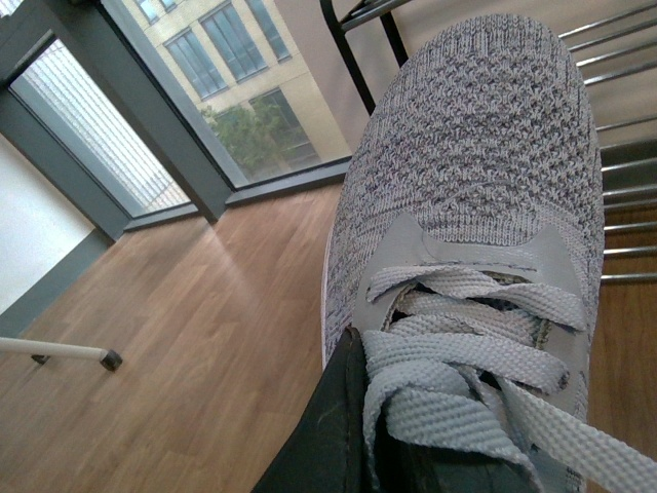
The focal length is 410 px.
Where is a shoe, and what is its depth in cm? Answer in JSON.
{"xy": [464, 262], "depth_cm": 8.9}
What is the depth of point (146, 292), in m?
1.525
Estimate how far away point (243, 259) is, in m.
1.343
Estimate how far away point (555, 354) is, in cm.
7.7
